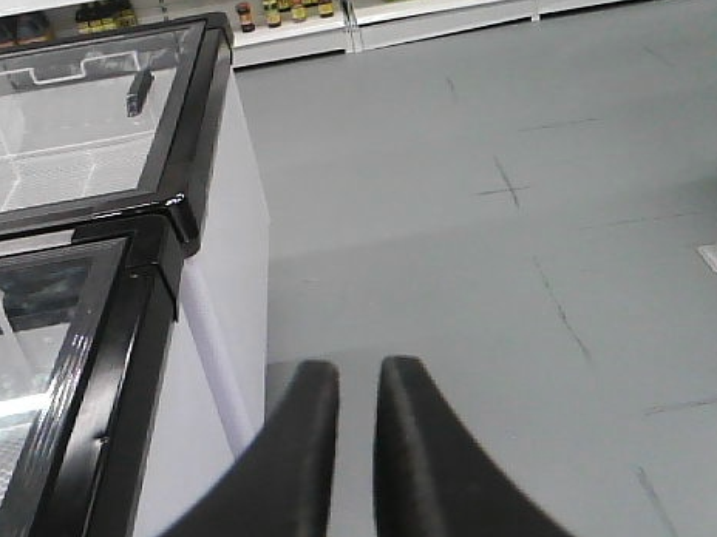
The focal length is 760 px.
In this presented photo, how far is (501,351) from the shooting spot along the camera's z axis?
183.8cm

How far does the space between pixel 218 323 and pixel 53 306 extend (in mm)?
289

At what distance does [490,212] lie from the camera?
2.342 metres

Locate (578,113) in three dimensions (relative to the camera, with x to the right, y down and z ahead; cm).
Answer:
(82.2, -58.0, 281.6)

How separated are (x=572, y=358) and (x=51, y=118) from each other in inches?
48.03

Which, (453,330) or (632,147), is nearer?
(453,330)

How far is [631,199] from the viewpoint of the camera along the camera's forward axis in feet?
7.491

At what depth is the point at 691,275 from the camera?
1.961 m

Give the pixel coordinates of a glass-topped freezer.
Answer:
(119,215)

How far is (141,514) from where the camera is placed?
674 millimetres

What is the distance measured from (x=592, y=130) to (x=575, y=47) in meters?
0.845

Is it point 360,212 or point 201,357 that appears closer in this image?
point 201,357

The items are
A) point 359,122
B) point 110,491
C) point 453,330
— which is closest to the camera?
point 110,491

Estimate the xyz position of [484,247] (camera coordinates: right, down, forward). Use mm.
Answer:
(364, -61, 2197)

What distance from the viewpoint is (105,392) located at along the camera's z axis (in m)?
0.657

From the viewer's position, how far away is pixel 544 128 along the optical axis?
2.746 m

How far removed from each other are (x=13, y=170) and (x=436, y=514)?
1.161 meters

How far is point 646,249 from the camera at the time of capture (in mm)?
2076
